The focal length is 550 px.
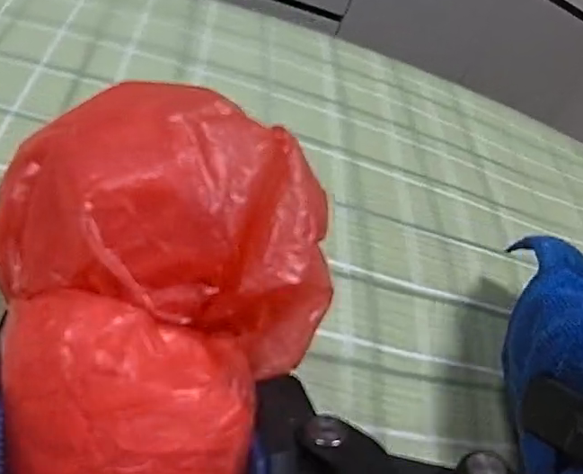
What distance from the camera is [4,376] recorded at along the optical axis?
0.08 meters

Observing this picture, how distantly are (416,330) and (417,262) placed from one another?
0.04 meters

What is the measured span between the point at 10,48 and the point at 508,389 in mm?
258

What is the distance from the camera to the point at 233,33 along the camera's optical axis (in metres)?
0.29

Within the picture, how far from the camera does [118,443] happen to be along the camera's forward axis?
0.07 meters

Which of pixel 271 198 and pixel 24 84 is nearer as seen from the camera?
pixel 271 198

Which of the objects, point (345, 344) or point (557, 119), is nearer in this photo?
point (345, 344)

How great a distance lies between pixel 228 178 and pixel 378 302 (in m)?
0.13

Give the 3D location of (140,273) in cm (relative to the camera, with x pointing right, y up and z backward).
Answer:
(-2.4, -0.6, -8.4)

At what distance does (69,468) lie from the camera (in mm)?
71

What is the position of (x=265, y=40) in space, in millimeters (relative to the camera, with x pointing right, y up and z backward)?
(-11, 112, -304)

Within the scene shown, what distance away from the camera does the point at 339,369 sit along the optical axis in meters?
0.18

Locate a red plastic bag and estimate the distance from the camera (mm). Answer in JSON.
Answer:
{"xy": [153, 295], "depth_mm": 84}

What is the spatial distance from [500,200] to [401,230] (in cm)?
9.0

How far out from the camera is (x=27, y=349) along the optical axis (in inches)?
3.01

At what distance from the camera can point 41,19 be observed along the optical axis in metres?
0.24

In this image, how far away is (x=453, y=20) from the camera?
4.730 ft

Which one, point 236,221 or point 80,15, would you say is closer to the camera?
point 236,221
